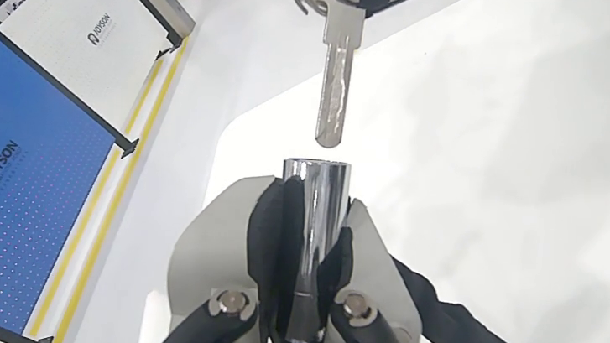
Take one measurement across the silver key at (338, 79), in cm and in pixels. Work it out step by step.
Physical span ≈ 3.8 cm
Edge pixels: (331, 146), (347, 3)
Span in the image = √((347 - 331)² + (146 - 3)²) = 144 px
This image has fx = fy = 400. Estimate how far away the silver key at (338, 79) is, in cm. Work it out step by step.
Distance = focal length × physical span / span in the image = 400 × 3.8 / 144 = 10.6 cm
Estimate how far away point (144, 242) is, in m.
2.019
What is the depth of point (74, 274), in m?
2.296
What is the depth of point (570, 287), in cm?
29.1
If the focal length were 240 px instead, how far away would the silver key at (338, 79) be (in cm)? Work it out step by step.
Distance = focal length × physical span / span in the image = 240 × 3.8 / 144 = 6.3 cm
